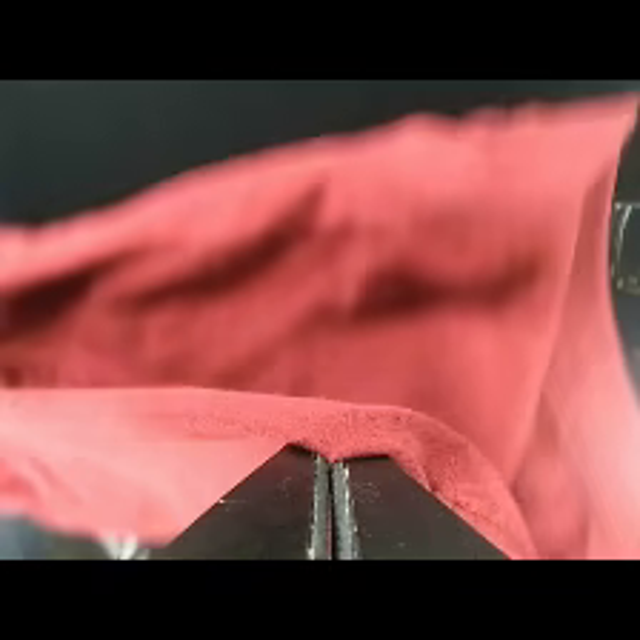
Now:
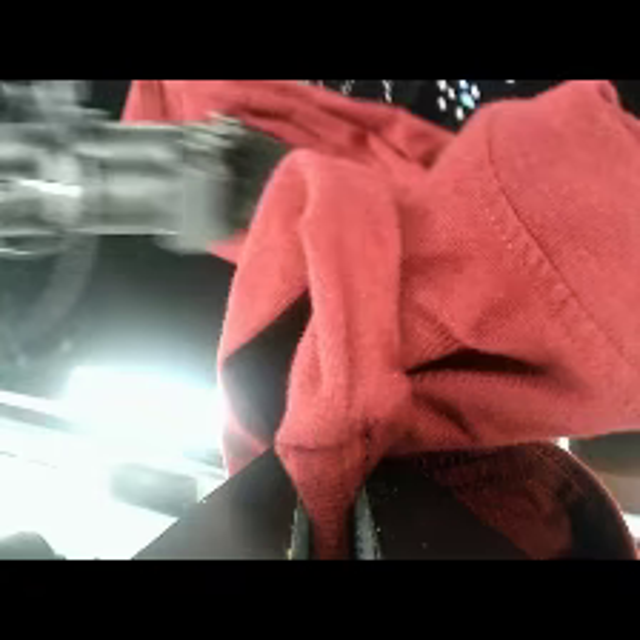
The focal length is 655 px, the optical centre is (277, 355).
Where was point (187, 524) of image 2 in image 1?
on the gripper
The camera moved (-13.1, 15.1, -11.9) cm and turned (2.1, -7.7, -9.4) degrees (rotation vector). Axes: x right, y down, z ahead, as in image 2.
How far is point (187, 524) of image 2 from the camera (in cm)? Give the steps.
Same point in image 1: it moves with the camera, so can't triangulate
Estimated depth ≈ 11.5 cm
